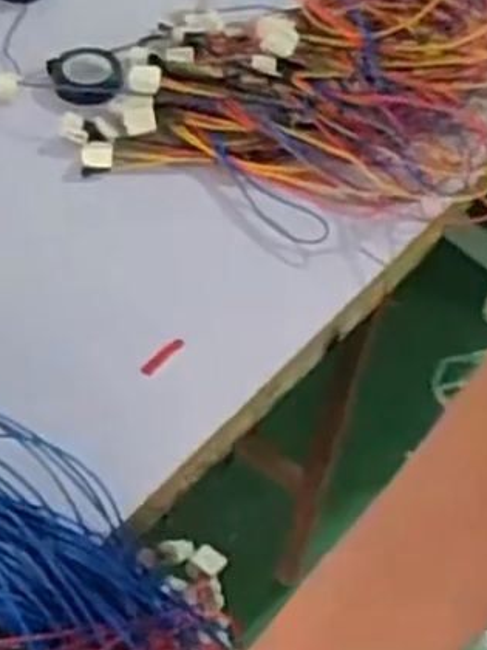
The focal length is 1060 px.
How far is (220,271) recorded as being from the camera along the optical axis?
97.7cm

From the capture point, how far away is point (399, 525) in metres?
0.364

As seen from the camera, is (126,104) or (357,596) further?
(126,104)

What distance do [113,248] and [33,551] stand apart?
1.167ft

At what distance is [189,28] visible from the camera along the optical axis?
0.946 m

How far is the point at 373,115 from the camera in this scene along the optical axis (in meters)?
0.888

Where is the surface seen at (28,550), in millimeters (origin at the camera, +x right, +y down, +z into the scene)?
(-130, 136, 635)

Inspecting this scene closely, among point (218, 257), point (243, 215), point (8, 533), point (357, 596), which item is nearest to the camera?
point (357, 596)

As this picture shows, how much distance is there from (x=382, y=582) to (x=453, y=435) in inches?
2.19

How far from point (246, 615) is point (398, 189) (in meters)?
0.758

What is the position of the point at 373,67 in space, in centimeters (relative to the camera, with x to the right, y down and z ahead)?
(10.8, -21.6, 89.3)

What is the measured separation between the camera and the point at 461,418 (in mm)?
371

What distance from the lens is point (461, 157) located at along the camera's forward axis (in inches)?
34.29

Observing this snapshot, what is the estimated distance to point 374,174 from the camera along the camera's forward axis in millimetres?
868

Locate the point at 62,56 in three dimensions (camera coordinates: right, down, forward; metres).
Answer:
(-0.160, -0.238, 0.921)

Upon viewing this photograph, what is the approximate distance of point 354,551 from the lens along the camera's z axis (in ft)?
1.189

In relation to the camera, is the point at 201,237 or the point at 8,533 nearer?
the point at 8,533

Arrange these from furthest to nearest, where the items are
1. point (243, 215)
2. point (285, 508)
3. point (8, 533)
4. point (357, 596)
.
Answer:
point (285, 508), point (243, 215), point (8, 533), point (357, 596)

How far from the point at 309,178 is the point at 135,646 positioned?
1.292 feet

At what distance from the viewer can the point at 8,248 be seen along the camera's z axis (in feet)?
2.985

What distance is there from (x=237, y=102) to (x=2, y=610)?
465mm

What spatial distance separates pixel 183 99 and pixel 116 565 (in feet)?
1.327

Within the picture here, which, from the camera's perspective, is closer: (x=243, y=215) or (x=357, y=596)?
(x=357, y=596)
